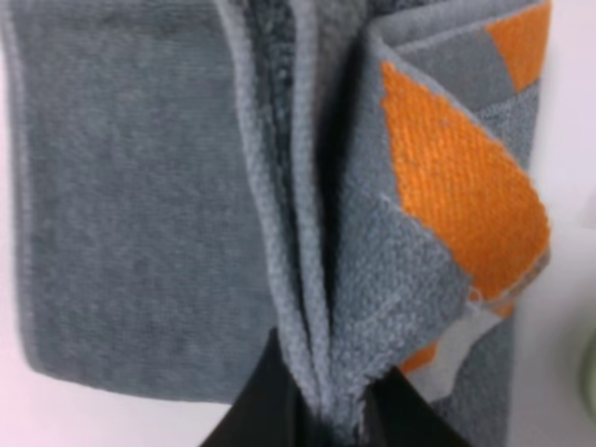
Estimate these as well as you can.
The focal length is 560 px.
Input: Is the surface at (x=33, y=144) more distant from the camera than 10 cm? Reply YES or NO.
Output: YES
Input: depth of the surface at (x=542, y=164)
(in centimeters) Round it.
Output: Around 22 cm
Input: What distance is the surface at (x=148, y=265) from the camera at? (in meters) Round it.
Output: Around 0.21 m
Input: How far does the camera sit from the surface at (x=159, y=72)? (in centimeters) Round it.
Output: Around 20 cm
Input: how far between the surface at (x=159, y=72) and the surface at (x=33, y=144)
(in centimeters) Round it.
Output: Around 5 cm
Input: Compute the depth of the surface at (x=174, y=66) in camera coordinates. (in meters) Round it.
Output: Around 0.20 m
